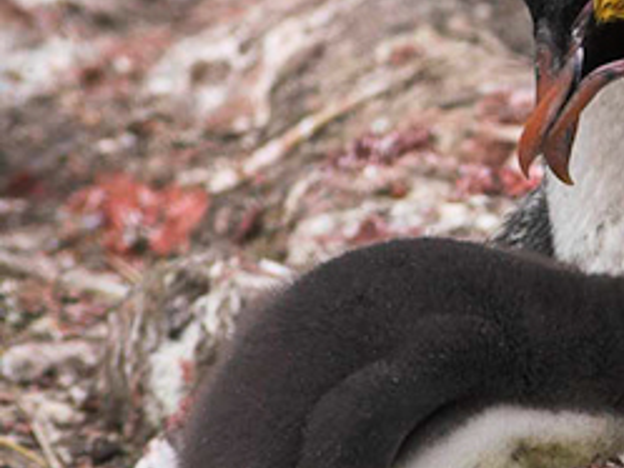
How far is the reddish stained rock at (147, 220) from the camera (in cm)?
1027.3
